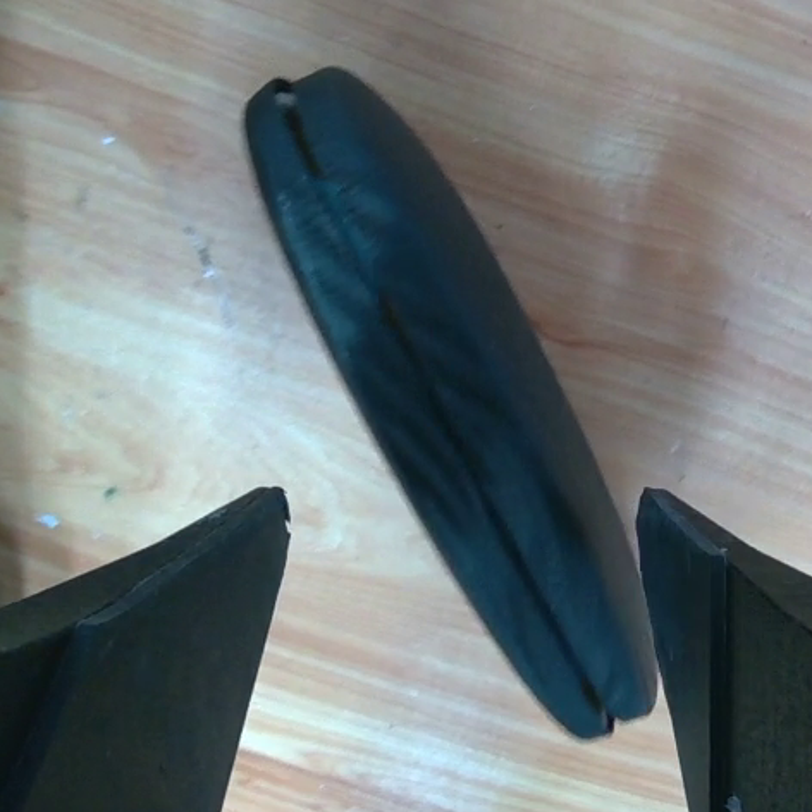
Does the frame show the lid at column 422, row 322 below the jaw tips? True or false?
False.
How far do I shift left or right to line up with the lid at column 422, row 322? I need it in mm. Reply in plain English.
Close to 6 millimetres left.
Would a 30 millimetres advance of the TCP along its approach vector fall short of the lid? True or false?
false
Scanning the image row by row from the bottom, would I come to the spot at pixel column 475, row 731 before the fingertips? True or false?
True.
